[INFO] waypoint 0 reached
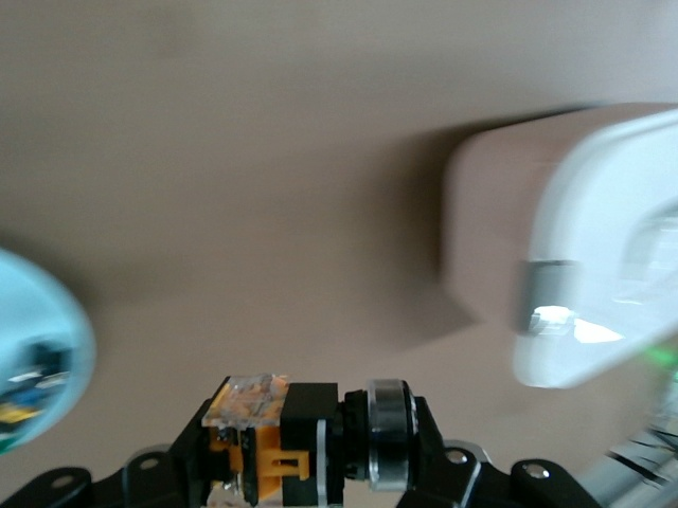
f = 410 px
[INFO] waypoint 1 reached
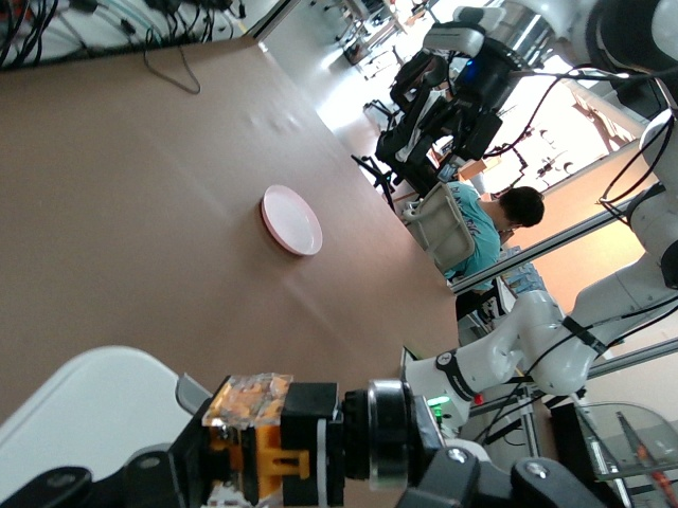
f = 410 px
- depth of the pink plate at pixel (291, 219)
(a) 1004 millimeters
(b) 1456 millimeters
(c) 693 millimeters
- a
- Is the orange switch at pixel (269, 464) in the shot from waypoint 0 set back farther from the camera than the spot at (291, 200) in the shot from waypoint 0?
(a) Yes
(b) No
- b
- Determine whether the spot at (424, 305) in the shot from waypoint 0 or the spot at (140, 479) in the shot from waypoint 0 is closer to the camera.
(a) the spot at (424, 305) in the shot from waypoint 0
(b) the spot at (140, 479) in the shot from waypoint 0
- b
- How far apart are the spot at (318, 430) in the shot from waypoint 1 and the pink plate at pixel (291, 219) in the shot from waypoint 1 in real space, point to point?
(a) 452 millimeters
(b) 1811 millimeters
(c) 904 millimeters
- c
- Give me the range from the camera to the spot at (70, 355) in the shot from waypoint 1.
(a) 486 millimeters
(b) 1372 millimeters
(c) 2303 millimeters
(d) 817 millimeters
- a
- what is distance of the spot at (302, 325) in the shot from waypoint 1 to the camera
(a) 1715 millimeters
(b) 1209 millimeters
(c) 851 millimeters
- c
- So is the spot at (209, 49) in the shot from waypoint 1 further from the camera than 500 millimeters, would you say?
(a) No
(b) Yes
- b
